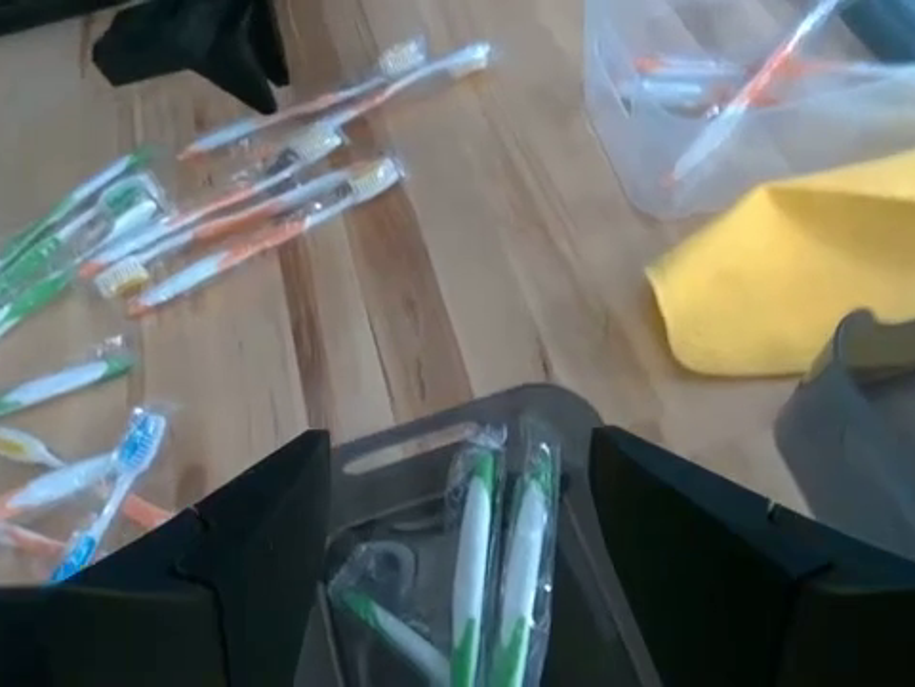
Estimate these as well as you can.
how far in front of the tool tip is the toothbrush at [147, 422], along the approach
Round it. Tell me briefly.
The toothbrush at [147, 422]: 18 cm.

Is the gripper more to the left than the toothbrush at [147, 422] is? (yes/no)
no

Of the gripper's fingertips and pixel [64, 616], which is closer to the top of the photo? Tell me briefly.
The gripper's fingertips are nearer the top of the photo than pixel [64, 616].

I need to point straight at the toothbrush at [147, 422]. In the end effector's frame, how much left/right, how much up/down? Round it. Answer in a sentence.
Shift 14 cm left and 9 cm down.

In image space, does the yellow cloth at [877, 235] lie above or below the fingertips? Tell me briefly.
The yellow cloth at [877, 235] appears above the fingertips in the photo.

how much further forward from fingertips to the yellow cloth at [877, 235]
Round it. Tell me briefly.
22 cm or so.

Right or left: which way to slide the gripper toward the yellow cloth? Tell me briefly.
Right.

